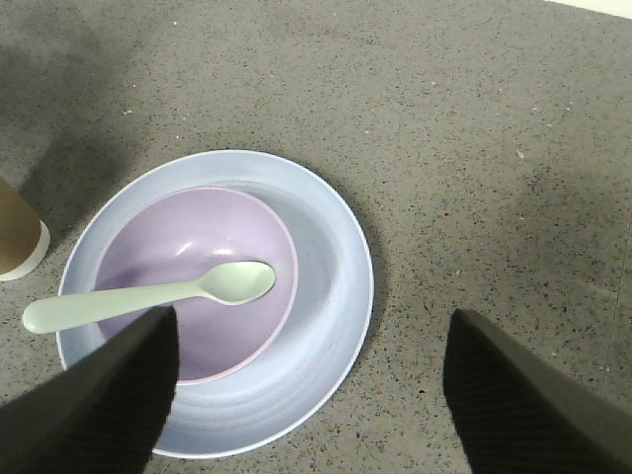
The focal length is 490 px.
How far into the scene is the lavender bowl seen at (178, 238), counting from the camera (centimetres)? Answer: Its depth is about 36.9 cm.
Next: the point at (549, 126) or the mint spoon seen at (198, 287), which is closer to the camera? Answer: The mint spoon seen at (198, 287).
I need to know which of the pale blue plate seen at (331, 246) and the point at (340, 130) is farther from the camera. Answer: The point at (340, 130) is further away.
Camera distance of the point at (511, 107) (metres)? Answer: About 0.439 m from the camera.
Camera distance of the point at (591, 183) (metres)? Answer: 0.400 m or so.
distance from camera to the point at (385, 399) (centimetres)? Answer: Depth: 33.2 cm.
